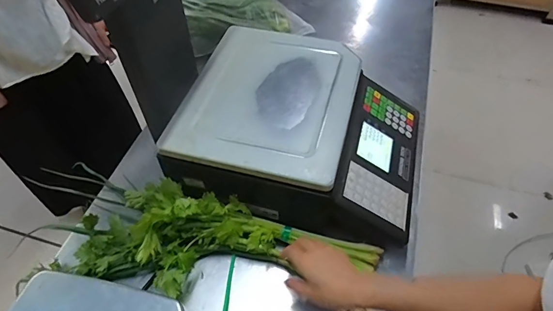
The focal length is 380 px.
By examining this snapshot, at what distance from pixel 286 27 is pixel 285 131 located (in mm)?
471

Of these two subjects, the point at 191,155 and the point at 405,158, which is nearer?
the point at 191,155

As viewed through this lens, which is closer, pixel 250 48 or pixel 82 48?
pixel 250 48

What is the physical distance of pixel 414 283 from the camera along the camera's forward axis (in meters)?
0.435

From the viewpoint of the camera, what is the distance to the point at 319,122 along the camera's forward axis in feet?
2.106

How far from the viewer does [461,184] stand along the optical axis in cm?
180.1

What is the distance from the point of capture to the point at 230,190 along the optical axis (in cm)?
65.9

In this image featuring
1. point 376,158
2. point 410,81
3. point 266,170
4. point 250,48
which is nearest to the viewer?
point 266,170

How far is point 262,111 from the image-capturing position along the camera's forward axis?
66.4 cm

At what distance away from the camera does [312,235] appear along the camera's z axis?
0.651 m

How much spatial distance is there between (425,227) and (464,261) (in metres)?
0.259

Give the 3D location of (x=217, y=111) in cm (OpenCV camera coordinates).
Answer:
(-10.4, -7.8, 66.5)

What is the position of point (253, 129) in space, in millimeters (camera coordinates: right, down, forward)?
(-38, -44, 635)

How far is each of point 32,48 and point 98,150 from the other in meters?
0.349

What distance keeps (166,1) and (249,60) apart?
0.185 metres

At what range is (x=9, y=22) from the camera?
89.2 centimetres

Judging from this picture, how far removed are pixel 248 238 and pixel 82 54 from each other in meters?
0.791

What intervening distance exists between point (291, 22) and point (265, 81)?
1.277ft

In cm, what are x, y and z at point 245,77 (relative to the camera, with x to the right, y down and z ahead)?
(-5.9, -14.8, 72.0)

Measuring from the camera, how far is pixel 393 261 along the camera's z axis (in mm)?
636

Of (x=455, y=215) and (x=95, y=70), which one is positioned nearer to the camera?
(x=95, y=70)

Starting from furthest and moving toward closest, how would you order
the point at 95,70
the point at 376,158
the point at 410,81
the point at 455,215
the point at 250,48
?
the point at 455,215
the point at 95,70
the point at 410,81
the point at 250,48
the point at 376,158

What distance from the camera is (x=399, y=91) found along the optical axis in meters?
0.968
